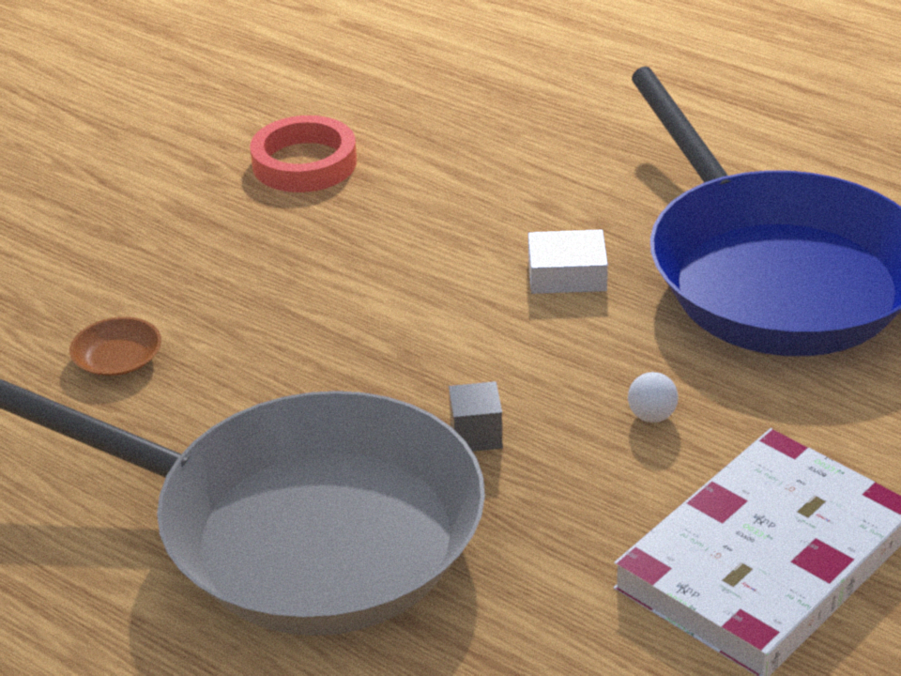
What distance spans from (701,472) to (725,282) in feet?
0.807

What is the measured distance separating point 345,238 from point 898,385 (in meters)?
0.517

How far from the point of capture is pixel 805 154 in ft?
5.697

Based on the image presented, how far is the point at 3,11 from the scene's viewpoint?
79.82 inches

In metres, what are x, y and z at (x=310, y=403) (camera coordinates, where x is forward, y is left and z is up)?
(1.405, 0.110, -0.051)

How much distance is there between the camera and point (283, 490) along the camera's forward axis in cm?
137.9

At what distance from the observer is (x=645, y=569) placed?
1.269 metres

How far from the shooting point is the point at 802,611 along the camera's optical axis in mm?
1232

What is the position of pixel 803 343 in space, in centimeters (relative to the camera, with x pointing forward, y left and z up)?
(146.7, -29.0, -0.4)

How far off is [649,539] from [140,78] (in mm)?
875

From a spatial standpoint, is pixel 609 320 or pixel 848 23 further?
pixel 848 23

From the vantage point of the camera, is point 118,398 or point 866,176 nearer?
point 118,398

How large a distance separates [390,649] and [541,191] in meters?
0.588

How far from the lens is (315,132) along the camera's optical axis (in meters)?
1.775

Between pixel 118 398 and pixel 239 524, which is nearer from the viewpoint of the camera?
pixel 239 524

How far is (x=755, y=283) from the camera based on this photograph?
61.75 inches

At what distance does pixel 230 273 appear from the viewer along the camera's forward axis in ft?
5.292
